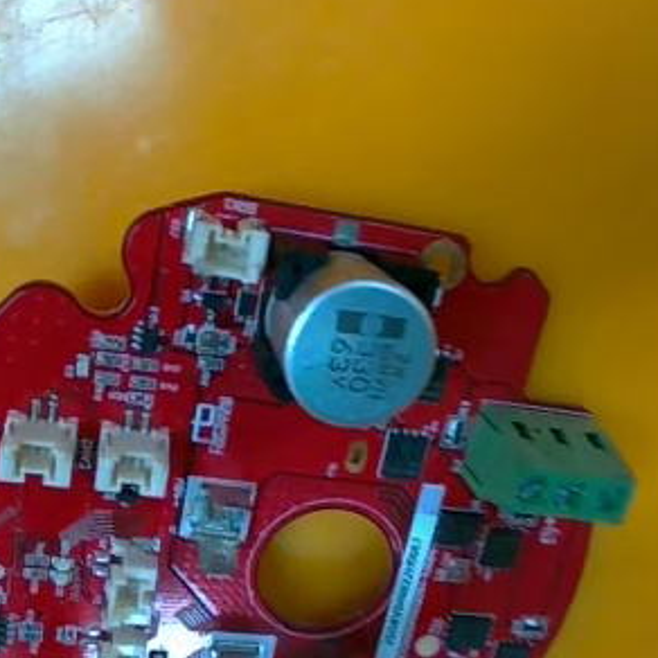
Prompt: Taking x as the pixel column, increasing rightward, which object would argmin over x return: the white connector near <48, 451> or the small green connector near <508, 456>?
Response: the white connector

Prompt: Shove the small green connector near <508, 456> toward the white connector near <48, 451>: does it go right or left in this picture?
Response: left

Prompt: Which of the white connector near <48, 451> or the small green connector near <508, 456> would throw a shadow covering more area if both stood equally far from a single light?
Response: the small green connector

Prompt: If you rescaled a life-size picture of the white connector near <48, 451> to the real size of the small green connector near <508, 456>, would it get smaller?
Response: no

